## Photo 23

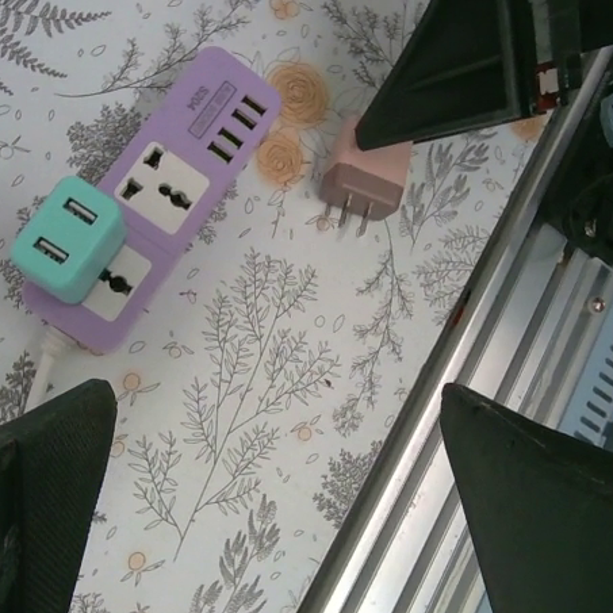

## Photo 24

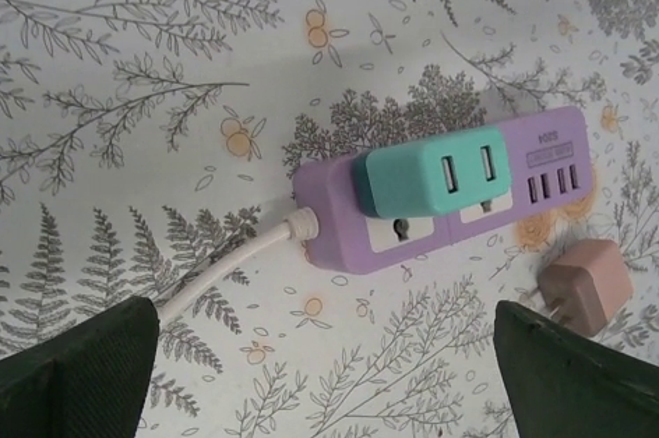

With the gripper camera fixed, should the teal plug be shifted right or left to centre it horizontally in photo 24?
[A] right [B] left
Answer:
B
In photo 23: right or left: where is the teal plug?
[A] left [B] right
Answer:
A
